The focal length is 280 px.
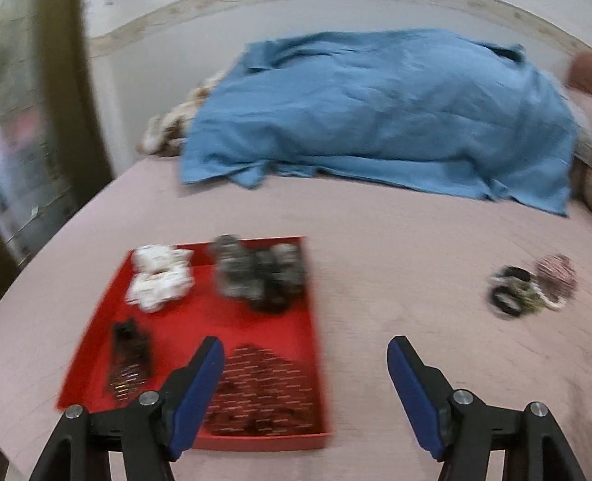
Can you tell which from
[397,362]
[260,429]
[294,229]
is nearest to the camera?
[397,362]

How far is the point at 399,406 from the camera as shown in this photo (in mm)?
192

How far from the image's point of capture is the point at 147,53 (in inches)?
31.87

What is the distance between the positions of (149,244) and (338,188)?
360mm

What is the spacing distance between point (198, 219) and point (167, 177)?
25.4cm

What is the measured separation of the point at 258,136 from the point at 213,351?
0.56 metres

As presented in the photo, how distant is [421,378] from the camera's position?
0.252 ft

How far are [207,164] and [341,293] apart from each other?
0.46 m

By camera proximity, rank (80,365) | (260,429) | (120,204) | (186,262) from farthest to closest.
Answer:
(120,204), (186,262), (80,365), (260,429)

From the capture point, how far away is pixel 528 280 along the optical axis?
0.911ft

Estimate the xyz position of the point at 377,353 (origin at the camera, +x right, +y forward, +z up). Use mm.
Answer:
(77, 241, -105)

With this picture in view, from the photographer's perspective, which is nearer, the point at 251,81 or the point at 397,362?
the point at 397,362

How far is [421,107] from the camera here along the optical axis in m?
0.50

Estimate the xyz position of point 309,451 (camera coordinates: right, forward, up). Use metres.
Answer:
(0.009, 0.166, -0.157)

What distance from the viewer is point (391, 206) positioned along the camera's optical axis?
1.553ft

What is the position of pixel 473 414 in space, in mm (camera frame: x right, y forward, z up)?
(50, 56, -48)

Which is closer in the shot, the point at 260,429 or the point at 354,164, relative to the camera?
the point at 260,429

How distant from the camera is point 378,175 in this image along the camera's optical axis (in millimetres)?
563

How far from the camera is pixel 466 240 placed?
1.258 feet

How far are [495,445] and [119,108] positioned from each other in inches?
54.50

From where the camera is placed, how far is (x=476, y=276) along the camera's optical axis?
12.53 inches

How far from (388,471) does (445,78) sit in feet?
2.20

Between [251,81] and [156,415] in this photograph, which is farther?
[251,81]
